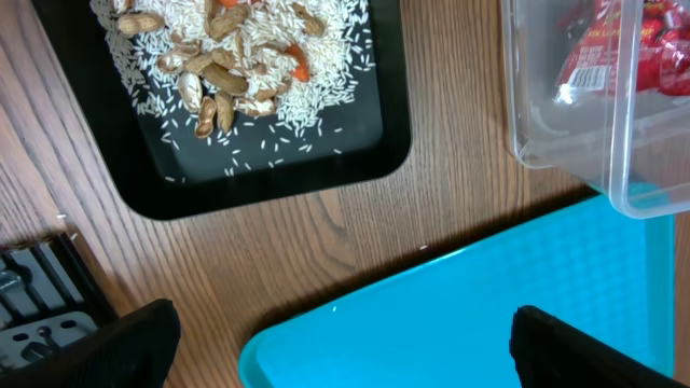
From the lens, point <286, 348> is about 32.0 cm away.
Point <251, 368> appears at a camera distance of 32.0 cm.
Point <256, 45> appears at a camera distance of 20.5 cm.
